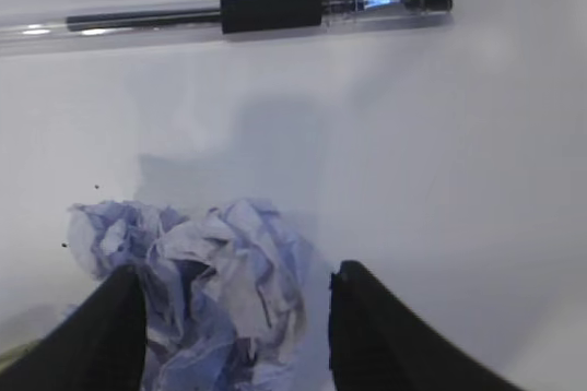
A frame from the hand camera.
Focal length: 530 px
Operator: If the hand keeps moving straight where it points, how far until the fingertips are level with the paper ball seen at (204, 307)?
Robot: 1.1 cm
